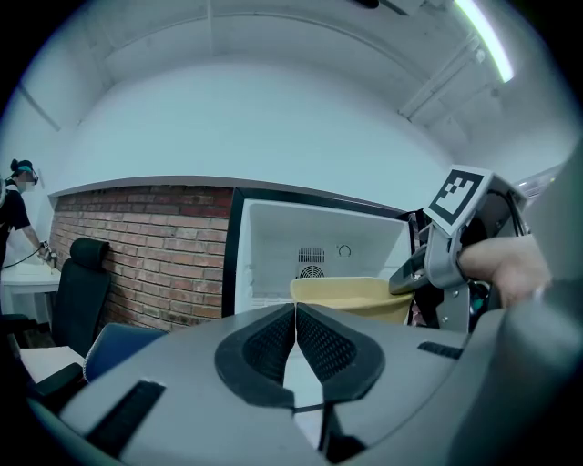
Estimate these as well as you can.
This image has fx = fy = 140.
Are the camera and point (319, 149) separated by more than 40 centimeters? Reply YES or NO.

YES

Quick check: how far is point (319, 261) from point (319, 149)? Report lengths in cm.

I'd say 57.4 centimeters.

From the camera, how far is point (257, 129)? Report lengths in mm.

It's 592 millimeters away.

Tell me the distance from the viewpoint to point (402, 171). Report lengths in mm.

Depth: 803 millimeters.

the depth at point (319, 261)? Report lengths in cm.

Somewhere near 45.3 centimeters.

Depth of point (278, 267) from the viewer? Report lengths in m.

0.426 meters or so.

